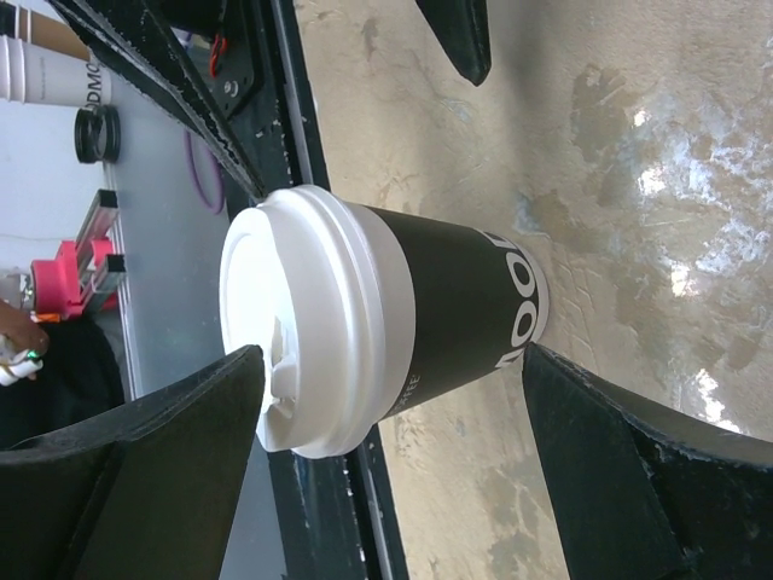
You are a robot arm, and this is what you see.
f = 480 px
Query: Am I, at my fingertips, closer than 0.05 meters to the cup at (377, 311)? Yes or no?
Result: yes
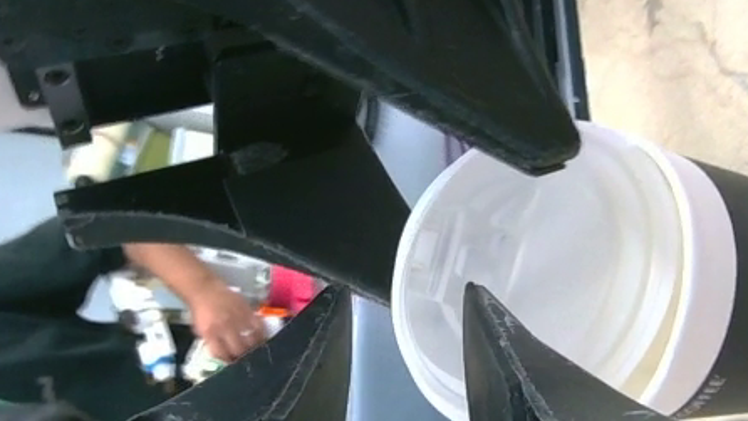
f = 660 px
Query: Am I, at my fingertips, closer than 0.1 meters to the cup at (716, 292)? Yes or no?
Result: yes
